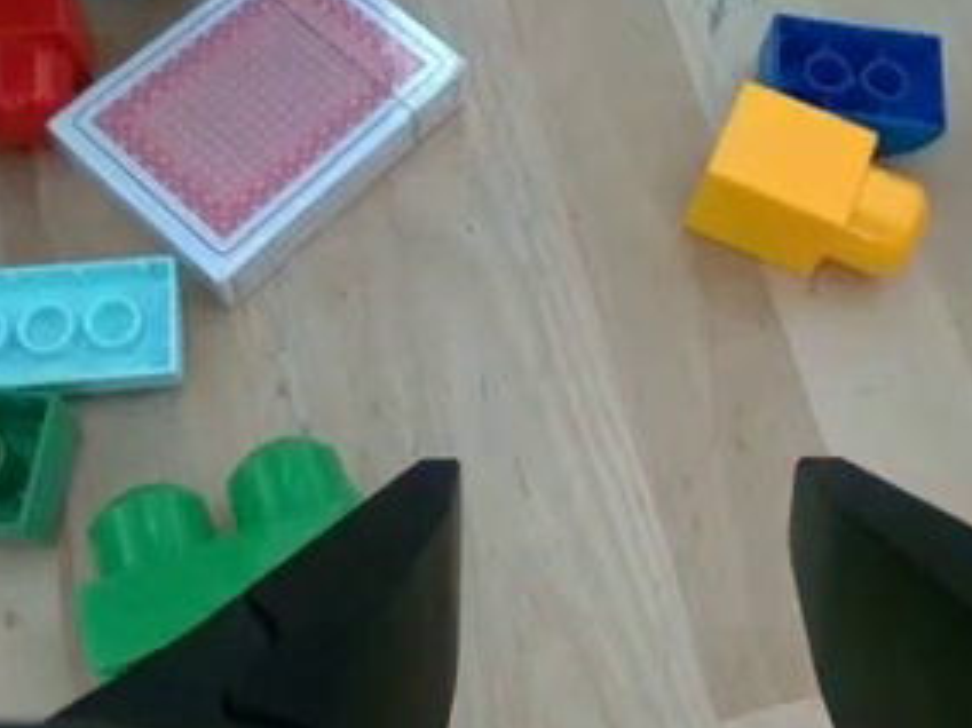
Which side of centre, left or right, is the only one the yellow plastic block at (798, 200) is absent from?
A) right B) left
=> B
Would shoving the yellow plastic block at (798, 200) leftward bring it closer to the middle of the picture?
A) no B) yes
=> B
